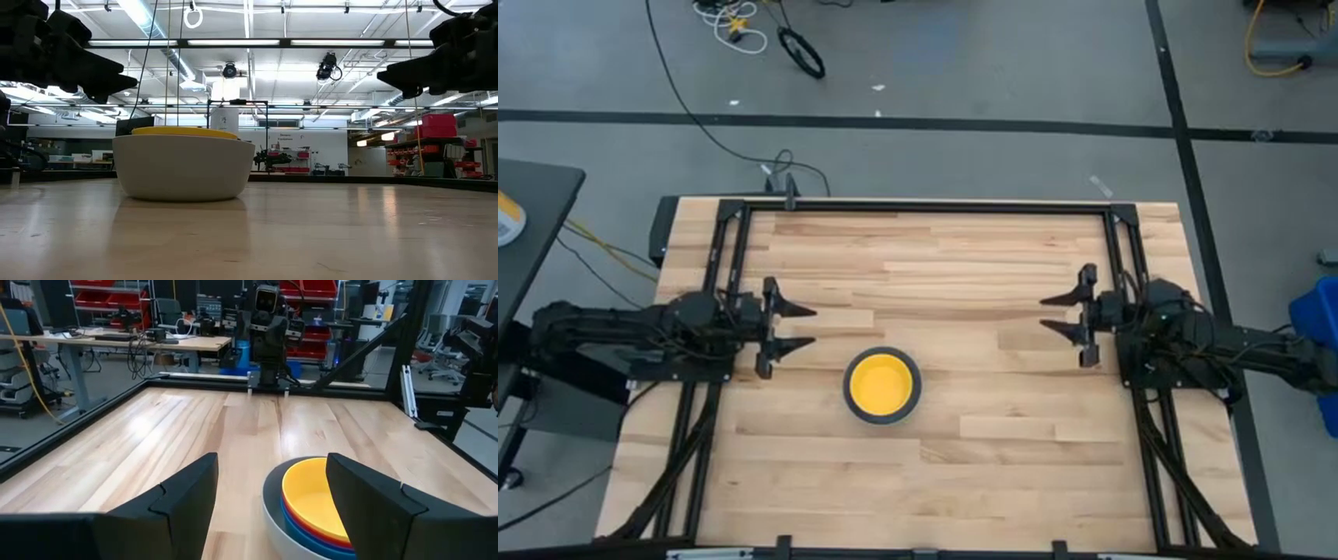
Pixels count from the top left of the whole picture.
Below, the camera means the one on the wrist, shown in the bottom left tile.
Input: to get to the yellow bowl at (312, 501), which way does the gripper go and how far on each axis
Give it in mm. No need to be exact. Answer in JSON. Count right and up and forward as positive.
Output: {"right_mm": 58, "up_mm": -126, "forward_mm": 140}
